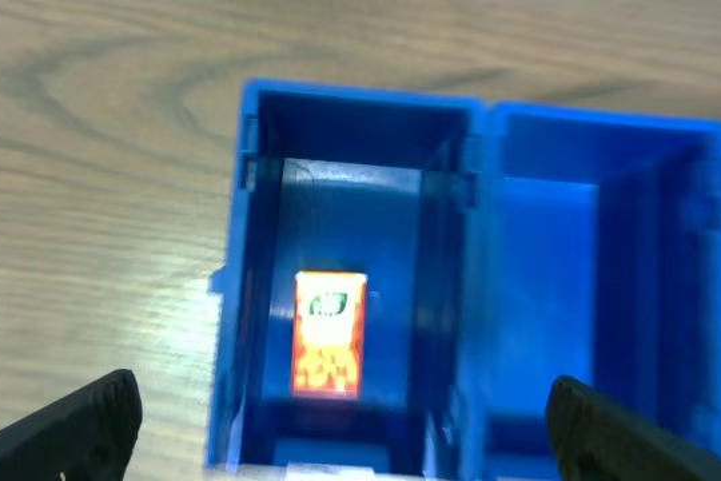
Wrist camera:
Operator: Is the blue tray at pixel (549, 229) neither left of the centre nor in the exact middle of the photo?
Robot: yes
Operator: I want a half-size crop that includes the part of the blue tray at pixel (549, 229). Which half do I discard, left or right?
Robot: left
